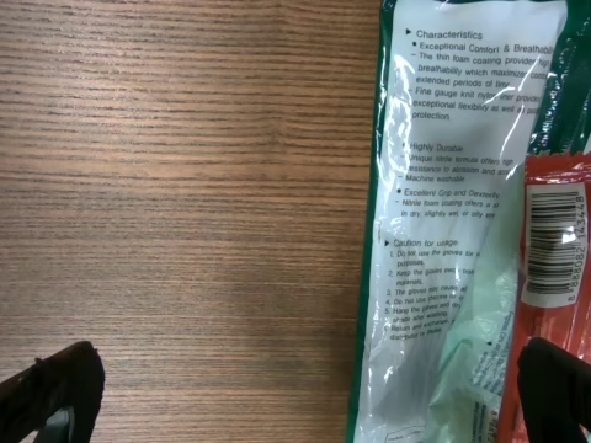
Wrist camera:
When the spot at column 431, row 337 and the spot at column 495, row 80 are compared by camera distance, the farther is the spot at column 431, row 337.
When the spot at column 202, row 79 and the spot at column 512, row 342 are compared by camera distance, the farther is the spot at column 202, row 79.
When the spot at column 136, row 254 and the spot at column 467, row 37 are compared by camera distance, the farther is the spot at column 136, row 254.
